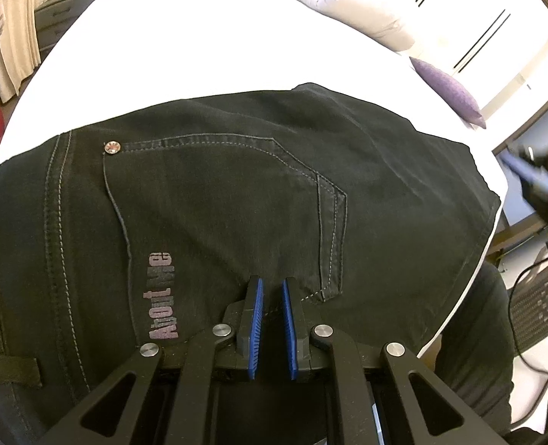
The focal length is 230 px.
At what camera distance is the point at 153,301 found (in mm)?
126

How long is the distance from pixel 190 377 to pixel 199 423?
0.058ft

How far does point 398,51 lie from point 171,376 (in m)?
1.434

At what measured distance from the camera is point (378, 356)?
67 mm

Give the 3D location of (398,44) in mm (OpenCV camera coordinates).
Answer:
(629, -902, 804)

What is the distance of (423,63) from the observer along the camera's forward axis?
0.886m

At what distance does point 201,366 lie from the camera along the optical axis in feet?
0.195

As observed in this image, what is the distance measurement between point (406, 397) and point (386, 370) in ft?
0.050

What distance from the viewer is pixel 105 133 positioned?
16.3cm

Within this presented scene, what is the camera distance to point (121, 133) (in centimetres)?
17.0

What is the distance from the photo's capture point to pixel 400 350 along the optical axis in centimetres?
6.4

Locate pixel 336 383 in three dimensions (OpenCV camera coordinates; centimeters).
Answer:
(1.8, 4.5, 5.3)

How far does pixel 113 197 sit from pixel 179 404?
148mm

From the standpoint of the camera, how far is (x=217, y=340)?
0.240 feet

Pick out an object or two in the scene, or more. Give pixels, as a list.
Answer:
- white bed [202, 49]
- black pants [240, 208]
